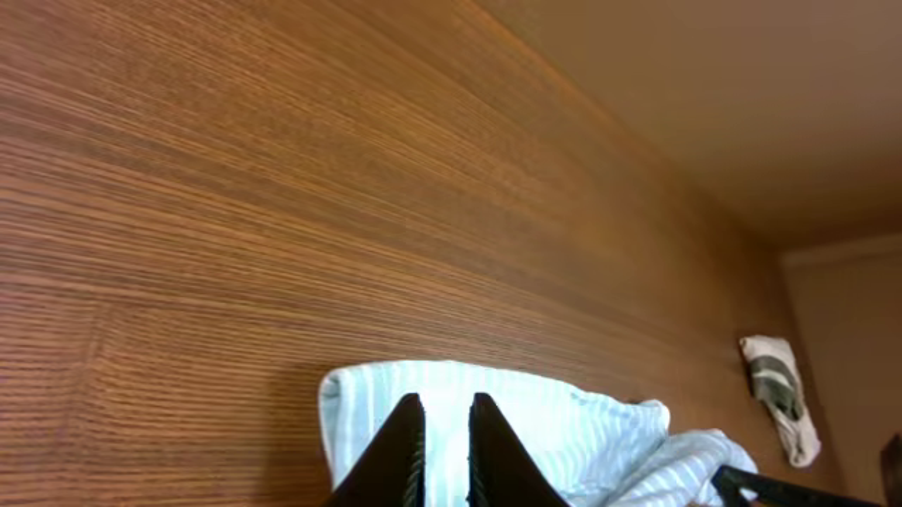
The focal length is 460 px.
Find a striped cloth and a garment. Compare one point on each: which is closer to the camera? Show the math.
Striped cloth: pixel (612, 462), depth ≈ 29.2 cm
Garment: pixel (768, 357), depth ≈ 51.8 cm
Compare the depths: 29.2 < 51.8
Closer: striped cloth
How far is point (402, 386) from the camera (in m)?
0.207
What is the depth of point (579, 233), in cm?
36.4
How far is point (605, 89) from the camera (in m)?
0.436
